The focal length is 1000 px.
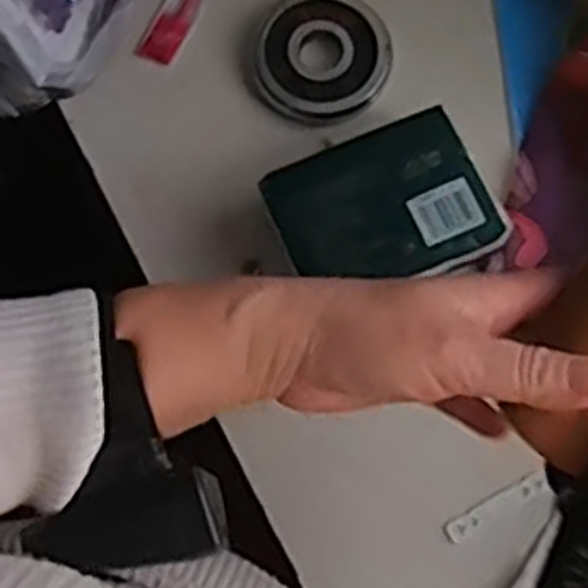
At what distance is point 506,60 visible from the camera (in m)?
0.636

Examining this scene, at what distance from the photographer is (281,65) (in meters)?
0.626

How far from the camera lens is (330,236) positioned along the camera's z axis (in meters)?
0.558

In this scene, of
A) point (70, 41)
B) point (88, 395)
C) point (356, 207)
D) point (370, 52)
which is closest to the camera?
point (88, 395)

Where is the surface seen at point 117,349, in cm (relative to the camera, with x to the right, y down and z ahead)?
(-6.4, 1.9, 36.3)

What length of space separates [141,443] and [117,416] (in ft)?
0.046

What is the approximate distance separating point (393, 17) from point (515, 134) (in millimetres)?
112

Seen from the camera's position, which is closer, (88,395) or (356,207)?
(88,395)

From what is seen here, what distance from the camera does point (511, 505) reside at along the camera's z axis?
57.4cm

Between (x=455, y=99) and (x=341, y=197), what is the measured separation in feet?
0.398

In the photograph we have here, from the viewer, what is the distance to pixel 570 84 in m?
0.605

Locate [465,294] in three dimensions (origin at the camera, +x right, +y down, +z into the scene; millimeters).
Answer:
(66, 0, 387)

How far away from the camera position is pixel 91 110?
62.4cm

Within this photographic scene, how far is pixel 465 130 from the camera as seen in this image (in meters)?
0.620

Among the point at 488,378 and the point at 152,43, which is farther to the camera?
the point at 152,43

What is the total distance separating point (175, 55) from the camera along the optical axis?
63.1 cm

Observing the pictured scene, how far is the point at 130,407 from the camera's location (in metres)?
0.368

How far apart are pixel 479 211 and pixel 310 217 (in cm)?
9.5

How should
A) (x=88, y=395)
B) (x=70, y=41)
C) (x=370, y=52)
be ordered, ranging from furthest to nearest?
(x=370, y=52) > (x=70, y=41) > (x=88, y=395)

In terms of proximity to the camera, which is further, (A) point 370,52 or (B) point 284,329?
(A) point 370,52

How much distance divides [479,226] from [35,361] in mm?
287

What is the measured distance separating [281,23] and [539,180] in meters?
0.191

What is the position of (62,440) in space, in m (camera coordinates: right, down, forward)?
(-0.081, 0.050, 0.355)
